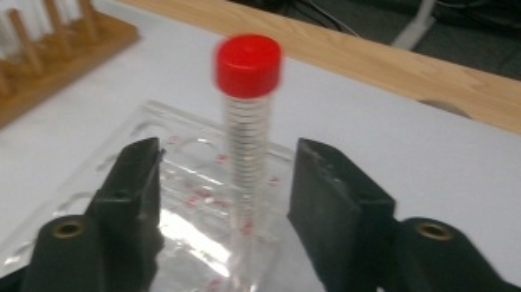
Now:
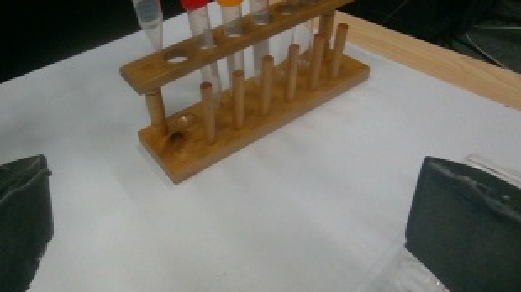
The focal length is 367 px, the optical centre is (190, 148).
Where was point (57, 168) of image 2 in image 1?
out of view
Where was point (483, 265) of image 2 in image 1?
on the gripper
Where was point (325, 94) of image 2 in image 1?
[85, 63]
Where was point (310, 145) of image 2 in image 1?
[64, 121]
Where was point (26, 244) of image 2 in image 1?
on the gripper
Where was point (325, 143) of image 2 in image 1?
[81, 116]
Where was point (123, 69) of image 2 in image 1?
out of view
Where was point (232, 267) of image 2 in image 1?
out of view
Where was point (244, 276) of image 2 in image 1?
out of view
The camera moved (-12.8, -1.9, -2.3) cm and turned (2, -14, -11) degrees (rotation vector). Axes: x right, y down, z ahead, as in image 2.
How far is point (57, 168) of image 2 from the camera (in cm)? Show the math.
Match in image 1: out of view, so can't triangulate
Depth by eye ~ 33.9 cm
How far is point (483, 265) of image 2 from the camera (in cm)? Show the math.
Match in image 1: it moves with the camera, so can't triangulate
Depth by eye ~ 6.7 cm
